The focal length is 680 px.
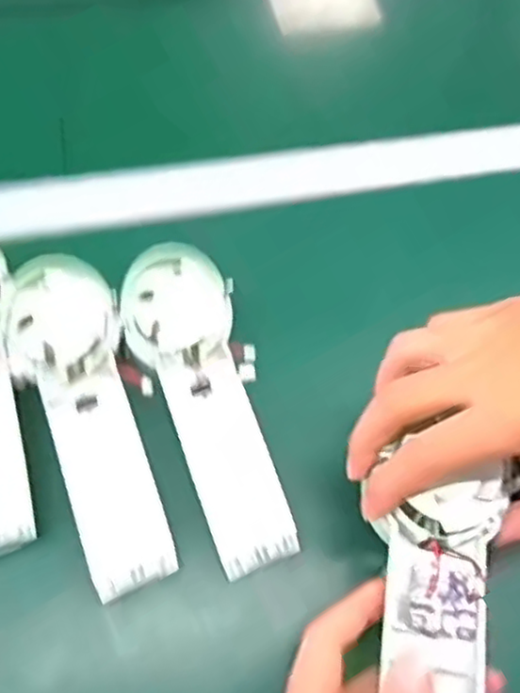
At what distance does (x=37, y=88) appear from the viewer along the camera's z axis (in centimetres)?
49.0

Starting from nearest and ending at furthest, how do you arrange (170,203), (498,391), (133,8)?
(498,391) < (170,203) < (133,8)

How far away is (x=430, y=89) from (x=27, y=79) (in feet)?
2.009

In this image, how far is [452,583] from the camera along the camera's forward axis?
308mm

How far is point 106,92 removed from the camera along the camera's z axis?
515mm

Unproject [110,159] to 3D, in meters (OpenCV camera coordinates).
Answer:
(-0.118, -0.148, 0.528)

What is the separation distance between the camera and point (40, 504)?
37.4cm

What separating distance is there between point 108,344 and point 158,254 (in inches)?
2.31

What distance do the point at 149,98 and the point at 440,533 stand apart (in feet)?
1.309

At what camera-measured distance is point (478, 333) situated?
0.309 m

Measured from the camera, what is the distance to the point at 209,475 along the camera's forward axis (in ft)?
1.242

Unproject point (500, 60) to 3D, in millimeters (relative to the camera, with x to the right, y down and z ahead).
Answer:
(321, -380, 857)

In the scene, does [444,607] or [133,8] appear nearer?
[444,607]

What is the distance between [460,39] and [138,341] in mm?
702

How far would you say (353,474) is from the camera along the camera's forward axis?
332 millimetres

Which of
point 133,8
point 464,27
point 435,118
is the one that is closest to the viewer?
point 133,8

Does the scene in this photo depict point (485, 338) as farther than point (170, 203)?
No

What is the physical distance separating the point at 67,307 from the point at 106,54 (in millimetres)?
236

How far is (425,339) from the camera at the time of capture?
32.4 cm

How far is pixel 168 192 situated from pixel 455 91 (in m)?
0.598

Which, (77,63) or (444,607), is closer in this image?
(444,607)

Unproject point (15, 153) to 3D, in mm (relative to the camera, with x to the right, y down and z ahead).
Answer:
(-180, -143, 493)

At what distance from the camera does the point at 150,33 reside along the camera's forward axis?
1.745ft
